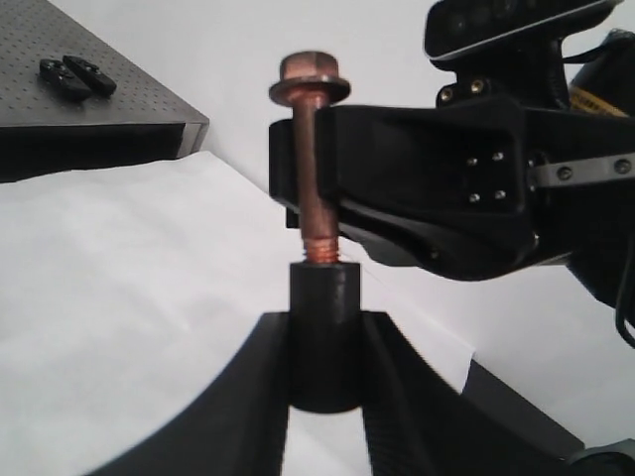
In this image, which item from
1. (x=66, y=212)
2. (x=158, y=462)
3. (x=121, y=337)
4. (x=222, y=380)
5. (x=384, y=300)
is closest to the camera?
(x=158, y=462)

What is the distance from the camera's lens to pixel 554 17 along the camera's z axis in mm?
154

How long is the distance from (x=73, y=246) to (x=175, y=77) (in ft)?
1.415

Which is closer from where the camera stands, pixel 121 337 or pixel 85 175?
pixel 121 337

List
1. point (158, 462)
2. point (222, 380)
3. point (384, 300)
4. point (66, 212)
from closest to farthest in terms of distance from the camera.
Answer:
point (158, 462), point (222, 380), point (66, 212), point (384, 300)

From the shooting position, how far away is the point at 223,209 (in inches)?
28.94

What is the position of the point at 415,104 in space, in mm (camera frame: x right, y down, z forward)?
(133, -155, 677)

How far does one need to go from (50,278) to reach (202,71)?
470mm

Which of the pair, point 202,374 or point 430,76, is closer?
point 202,374

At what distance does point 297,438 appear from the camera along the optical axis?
46.2 centimetres

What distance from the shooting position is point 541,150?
0.142 metres

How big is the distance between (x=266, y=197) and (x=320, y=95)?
715 mm

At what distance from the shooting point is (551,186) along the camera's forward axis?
13.9 centimetres

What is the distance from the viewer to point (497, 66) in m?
0.174

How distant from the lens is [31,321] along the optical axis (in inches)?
17.08

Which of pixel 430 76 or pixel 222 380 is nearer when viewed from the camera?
pixel 222 380

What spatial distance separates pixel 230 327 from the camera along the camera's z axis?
21.28 inches

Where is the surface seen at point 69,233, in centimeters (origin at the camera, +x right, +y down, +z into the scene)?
(-27.3, 1.8, 54.4)

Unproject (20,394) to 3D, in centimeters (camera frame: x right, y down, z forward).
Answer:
(-22.8, 13.6, 37.8)

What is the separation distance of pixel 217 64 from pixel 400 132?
746 mm

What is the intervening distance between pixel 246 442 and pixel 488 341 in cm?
71.1

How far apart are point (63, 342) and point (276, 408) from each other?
40.7cm

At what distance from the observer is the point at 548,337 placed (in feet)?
2.207
